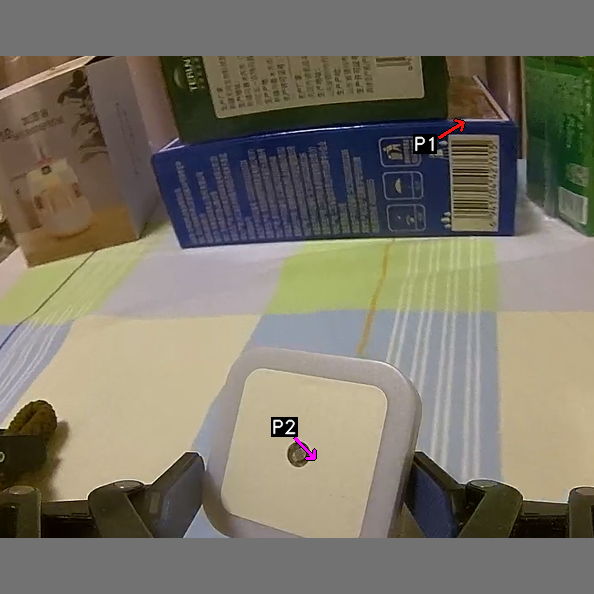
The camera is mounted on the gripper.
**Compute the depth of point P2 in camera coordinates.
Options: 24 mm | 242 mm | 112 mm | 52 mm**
112 mm

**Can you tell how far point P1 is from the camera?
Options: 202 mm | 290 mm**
290 mm

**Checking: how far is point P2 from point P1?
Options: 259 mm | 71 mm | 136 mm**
259 mm

